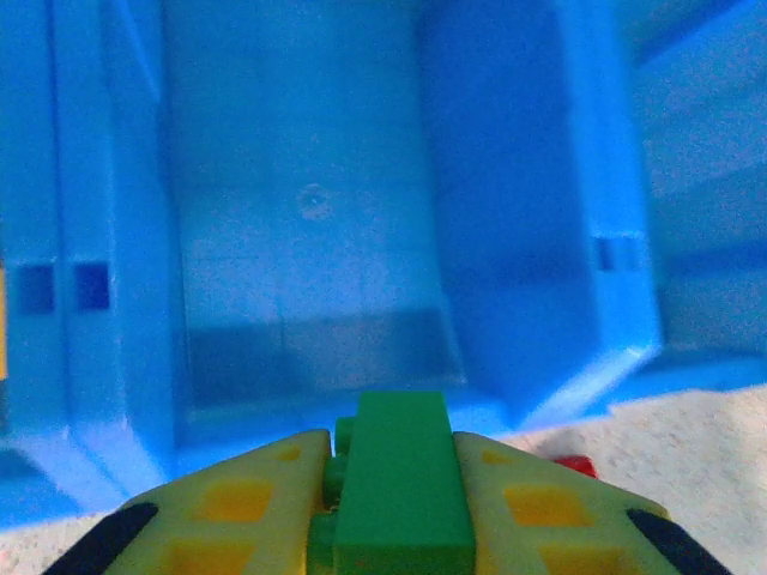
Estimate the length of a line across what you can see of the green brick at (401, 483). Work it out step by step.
True size ≈ 1.8 cm
Opposite edges: (344, 483), (461, 483)
Size in pixels = 461 − 344 = 117 px
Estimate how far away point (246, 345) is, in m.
0.213
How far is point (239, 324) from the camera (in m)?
0.213
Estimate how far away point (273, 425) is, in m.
0.171
